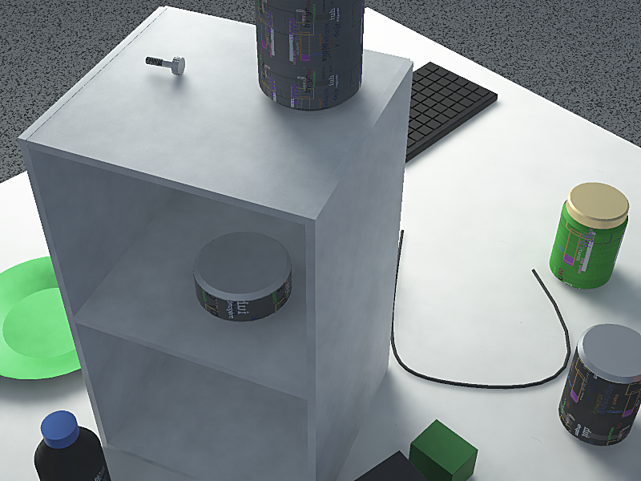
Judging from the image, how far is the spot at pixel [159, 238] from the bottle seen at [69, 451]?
~20.9 cm

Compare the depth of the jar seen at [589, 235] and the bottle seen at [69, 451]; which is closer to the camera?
The bottle

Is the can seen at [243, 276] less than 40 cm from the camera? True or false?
False

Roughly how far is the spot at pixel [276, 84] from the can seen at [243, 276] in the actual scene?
~18.0 cm

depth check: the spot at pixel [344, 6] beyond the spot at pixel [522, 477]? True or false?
False

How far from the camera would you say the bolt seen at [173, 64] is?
~71.6 cm

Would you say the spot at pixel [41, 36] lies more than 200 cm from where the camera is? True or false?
True

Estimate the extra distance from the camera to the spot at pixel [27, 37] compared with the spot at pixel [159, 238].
~218.1 cm

